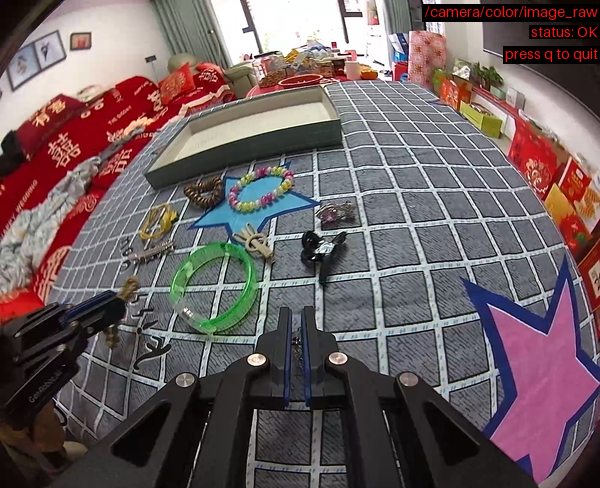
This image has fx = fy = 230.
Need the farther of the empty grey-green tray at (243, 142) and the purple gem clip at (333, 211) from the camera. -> The empty grey-green tray.
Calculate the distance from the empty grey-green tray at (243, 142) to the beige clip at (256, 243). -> 14.6cm.
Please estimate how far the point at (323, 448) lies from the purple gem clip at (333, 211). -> 17.4cm.
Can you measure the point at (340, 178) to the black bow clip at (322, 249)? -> 9.9cm.
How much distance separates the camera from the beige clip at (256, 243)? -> 18.8cm.
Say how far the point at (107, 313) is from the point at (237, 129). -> 35.8cm.
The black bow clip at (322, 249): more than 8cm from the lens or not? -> Yep.
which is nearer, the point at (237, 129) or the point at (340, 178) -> The point at (340, 178).
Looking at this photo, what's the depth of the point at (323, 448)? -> 9.6cm.
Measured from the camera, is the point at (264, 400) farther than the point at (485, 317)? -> Nope.
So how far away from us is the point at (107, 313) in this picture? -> 12.2cm.
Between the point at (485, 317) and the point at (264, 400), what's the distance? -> 14.9cm.
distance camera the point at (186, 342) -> 15.1cm.
